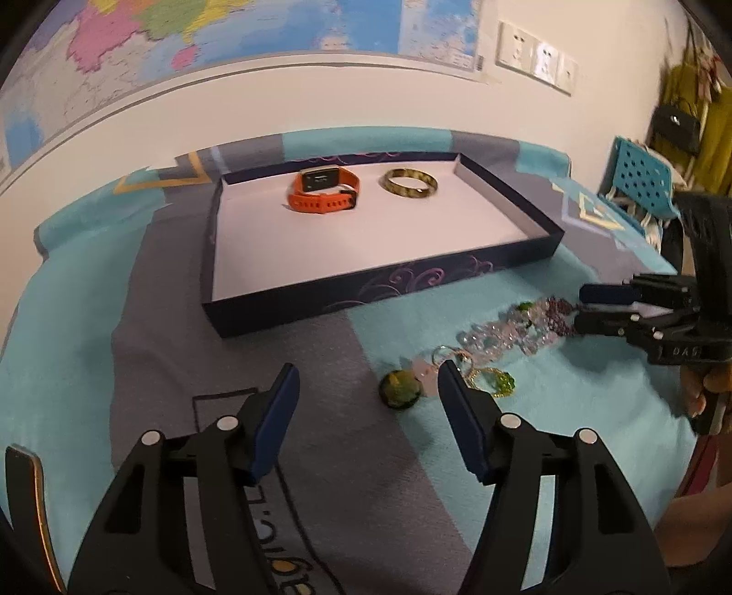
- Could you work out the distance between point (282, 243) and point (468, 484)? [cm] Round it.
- 21 cm
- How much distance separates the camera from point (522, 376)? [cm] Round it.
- 15 cm
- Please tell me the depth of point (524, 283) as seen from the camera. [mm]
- 206 mm
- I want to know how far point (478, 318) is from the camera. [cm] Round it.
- 18 cm
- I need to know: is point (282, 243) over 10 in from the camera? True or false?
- False
